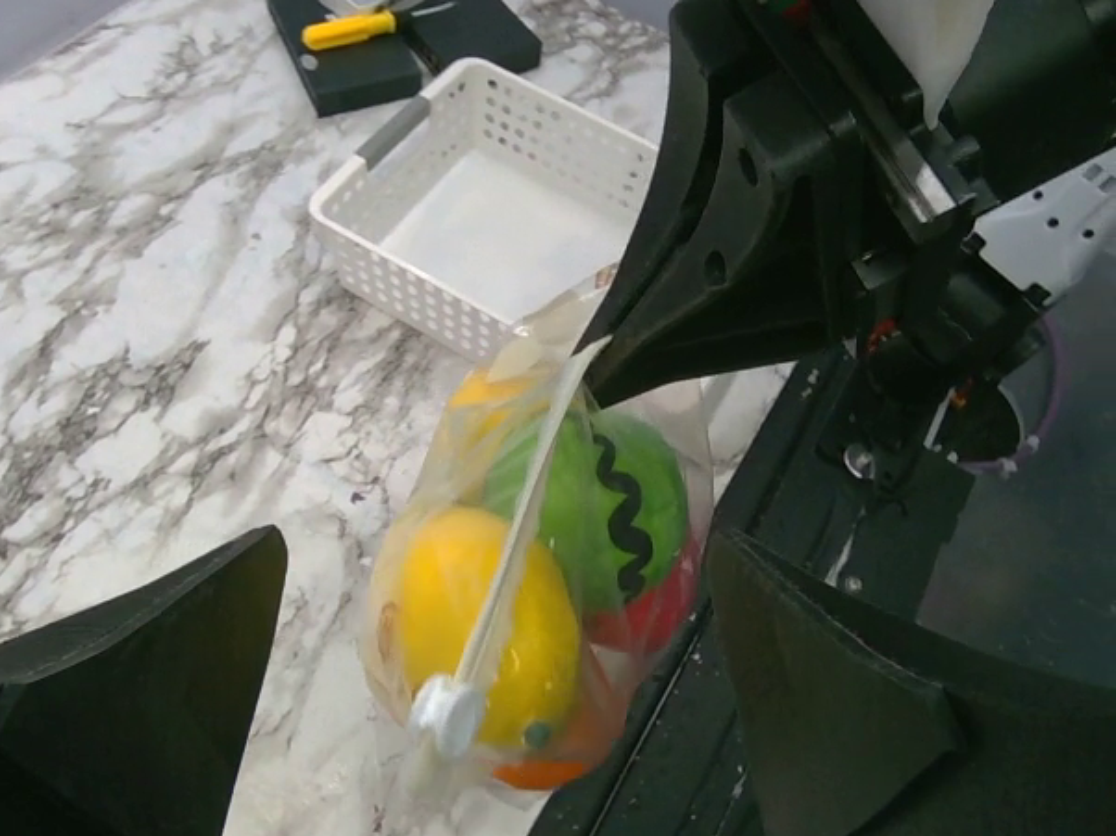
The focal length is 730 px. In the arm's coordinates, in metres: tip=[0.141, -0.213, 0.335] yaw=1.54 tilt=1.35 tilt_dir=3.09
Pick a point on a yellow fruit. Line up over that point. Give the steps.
Yellow fruit: at (455, 551)
Going straight down, the gripper lands at: (486, 609)
Gap right in the image ≈ -0.010 m
Gap up in the image ≈ 0.021 m
Image right, in the arm's axes = (cos(yaw), sin(yaw)) = (cos(1.54), sin(1.54)) = (0.031, 1.000)
Image up, in the arm's axes = (-sin(yaw), cos(yaw)) = (-1.000, 0.031)
Move = gap right · image right + gap up · image up = -0.010 · (0.031, 1.000) + 0.021 · (-1.000, 0.031) = (-0.021, -0.009) m
New position = tip + move = (0.141, -0.213) + (-0.021, -0.009) = (0.120, -0.222) m
Distance to move = √((-0.021)² + (-0.009)²) = 0.023 m
Lined up to begin with (within 0.02 m)? 0.023 ≥ 0.02, so no
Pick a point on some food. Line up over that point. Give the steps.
Food: at (616, 499)
Going straight down, the gripper lands at: (486, 609)
Gap right in the image ≈ 0.045 m
Gap up in the image ≈ 0.050 m
Image right, in the arm's axes = (cos(yaw), sin(yaw)) = (cos(1.54), sin(1.54)) = (0.031, 1.000)
Image up, in the arm's axes = (-sin(yaw), cos(yaw)) = (-1.000, 0.031)
Move = gap right · image right + gap up · image up = 0.045 · (0.031, 1.000) + 0.050 · (-1.000, 0.031) = (-0.049, 0.047) m
New position = tip + move = (0.141, -0.213) + (-0.049, 0.047) = (0.092, -0.166) m
Distance to move = √((-0.049)² + 0.047²) = 0.068 m
Lined up to begin with (within 0.02 m)? 0.068 ≥ 0.02, so no
